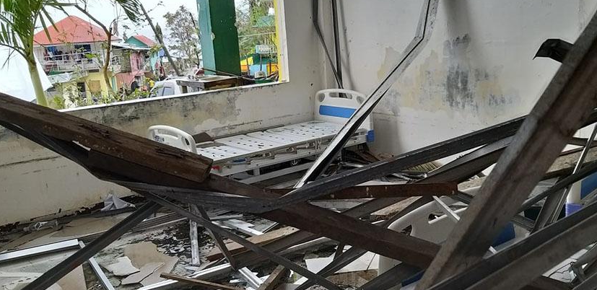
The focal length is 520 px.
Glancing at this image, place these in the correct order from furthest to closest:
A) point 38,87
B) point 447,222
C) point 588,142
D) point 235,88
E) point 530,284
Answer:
point 235,88 > point 38,87 > point 447,222 > point 588,142 > point 530,284

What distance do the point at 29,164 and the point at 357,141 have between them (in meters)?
2.54

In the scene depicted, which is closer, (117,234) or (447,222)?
(117,234)

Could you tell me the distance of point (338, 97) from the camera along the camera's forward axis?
493 centimetres

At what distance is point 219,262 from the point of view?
2838 mm

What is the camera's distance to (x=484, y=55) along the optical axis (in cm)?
371

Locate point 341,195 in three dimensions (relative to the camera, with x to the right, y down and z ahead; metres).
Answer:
(0.09, 0.11, 1.11)

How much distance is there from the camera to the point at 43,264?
10.3 feet

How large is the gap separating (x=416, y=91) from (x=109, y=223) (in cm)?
258

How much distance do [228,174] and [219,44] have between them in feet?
5.08

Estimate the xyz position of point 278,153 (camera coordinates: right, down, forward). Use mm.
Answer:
(-157, 65, 4090)

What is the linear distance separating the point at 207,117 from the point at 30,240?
5.44 ft

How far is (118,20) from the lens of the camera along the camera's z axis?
4.33m

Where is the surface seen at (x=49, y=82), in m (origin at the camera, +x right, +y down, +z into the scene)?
(-1.91, -0.48, 4.08)

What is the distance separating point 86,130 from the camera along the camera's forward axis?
942 mm

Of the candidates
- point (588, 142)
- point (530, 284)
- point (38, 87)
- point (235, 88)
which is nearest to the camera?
point (530, 284)

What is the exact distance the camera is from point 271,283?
8.10 ft

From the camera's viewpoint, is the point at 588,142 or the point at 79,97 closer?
the point at 588,142

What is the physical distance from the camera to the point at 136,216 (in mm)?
1112

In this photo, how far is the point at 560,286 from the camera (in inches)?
44.9

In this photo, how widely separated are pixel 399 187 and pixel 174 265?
2.18 meters

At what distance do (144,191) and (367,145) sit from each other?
3.94m
